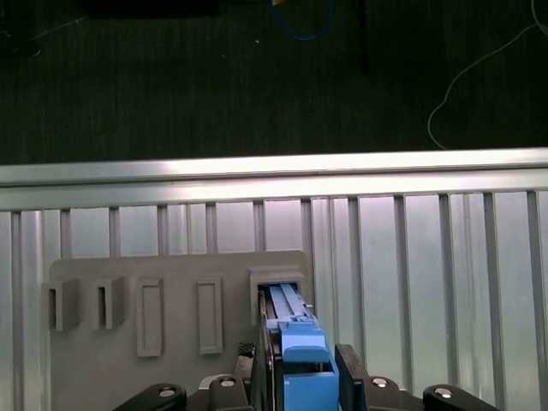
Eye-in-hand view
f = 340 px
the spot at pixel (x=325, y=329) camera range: 28.0 cm
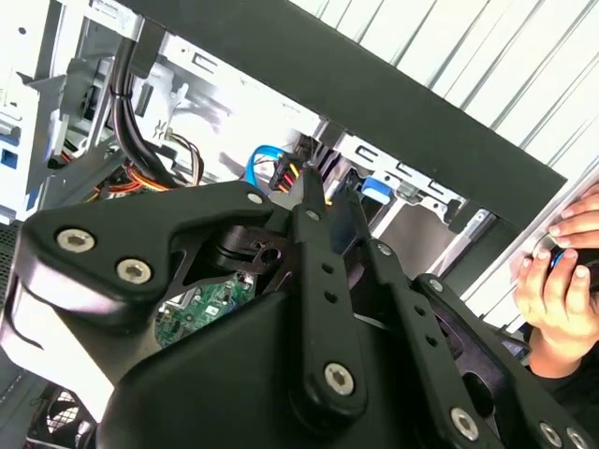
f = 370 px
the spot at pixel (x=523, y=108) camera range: 35.3 cm
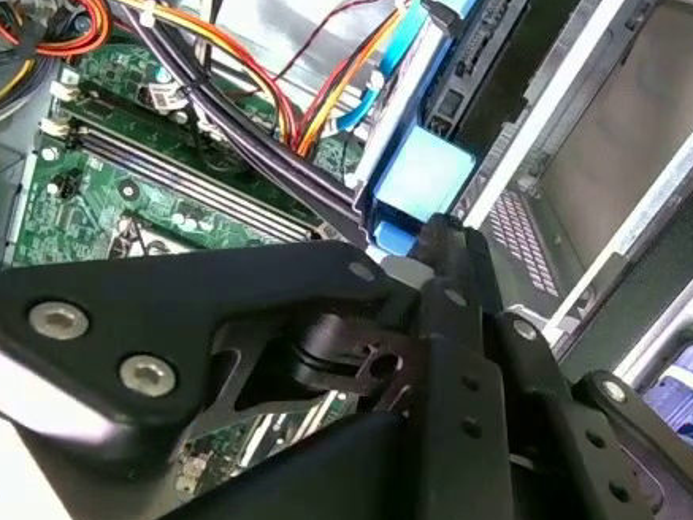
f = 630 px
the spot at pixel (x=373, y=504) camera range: 7.3 cm
